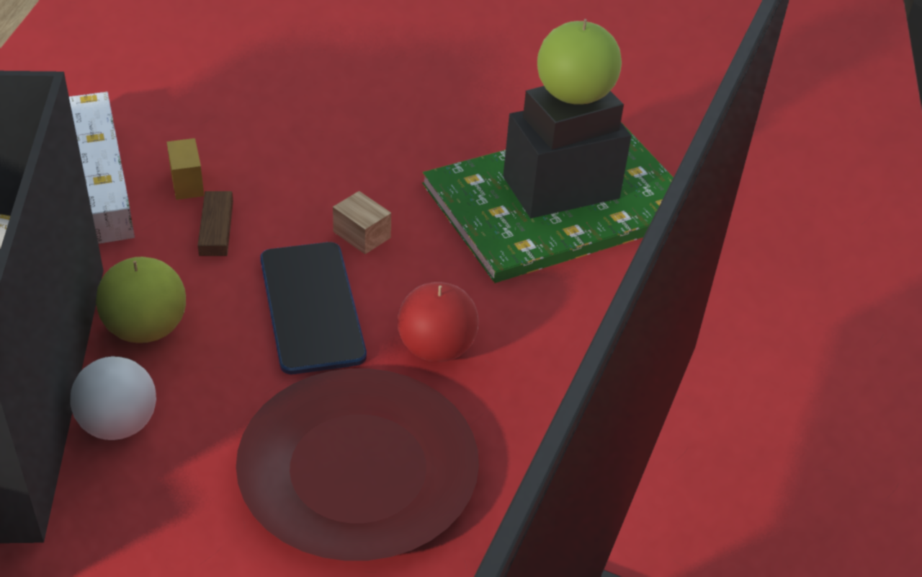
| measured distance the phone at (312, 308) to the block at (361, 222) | 10.4 centimeters |
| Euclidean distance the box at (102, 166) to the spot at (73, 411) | 30.9 centimeters |
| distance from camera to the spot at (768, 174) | 131.3 centimeters |
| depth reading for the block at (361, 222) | 117.3 centimeters |
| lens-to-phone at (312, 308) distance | 112.1 centimeters |
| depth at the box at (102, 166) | 120.1 centimeters |
